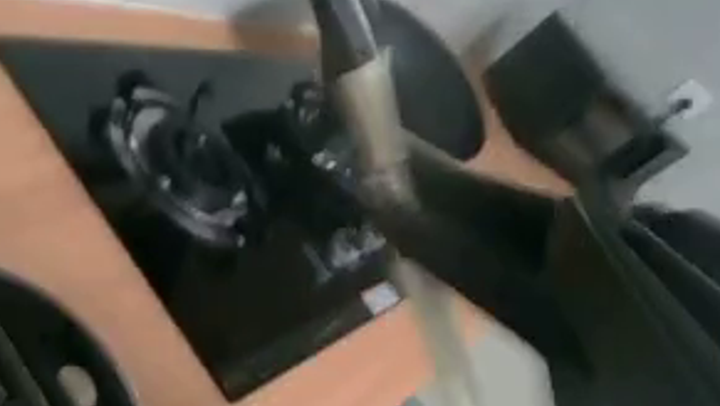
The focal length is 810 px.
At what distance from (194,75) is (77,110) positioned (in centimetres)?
18.4

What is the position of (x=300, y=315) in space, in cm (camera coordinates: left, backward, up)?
(5.9, -76.8, -10.7)

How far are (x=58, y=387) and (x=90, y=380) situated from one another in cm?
1.4

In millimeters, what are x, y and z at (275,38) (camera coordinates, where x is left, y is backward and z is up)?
(114, -1061, 213)

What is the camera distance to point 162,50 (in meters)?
0.825

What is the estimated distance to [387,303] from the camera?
895 mm

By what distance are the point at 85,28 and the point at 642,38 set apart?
4.411 feet

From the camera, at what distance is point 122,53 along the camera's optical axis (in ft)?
2.533

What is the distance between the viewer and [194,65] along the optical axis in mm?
852

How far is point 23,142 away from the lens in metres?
0.617

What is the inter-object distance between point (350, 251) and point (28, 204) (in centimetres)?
39.0

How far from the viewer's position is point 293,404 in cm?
69.3

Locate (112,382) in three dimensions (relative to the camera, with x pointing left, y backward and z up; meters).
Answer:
(0.092, -0.284, -0.066)

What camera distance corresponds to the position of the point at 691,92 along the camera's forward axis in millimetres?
1775

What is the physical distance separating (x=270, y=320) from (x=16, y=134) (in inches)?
10.96

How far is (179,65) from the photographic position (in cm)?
83.1

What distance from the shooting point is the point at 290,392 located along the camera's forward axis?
698 mm

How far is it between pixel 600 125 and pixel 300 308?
103.3 centimetres
